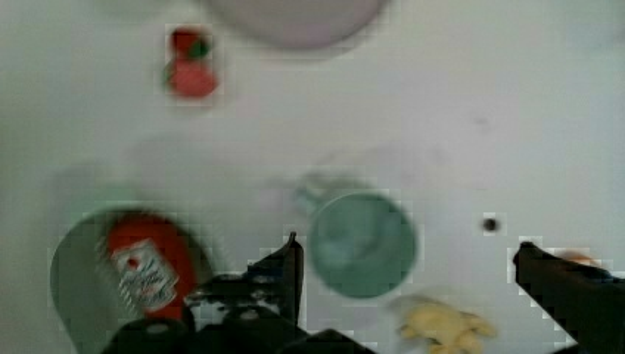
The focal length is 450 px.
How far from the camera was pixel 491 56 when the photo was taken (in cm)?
49.3

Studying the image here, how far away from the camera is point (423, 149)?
49.3cm

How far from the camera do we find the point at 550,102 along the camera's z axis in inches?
19.34

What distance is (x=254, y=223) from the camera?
0.49 metres

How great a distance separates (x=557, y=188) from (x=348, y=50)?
26.8cm

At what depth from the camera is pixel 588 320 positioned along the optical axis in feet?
0.42

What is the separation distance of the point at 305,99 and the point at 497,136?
21.0 cm

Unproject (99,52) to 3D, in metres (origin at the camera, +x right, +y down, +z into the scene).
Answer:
(-0.230, -0.126, 0.485)

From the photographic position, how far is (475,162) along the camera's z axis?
1.616ft

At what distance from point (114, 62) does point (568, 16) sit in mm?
486

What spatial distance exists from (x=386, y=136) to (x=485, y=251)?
16.4 centimetres

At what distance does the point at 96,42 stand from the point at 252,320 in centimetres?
47.4

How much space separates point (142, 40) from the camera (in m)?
0.48

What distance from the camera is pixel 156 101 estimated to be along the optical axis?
48.6cm

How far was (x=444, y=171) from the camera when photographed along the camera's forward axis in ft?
1.62

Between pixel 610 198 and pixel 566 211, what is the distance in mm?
49

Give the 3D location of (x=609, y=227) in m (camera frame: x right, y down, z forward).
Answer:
(0.311, 0.060, 0.488)

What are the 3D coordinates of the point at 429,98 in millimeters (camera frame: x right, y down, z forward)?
(120, -80, 493)
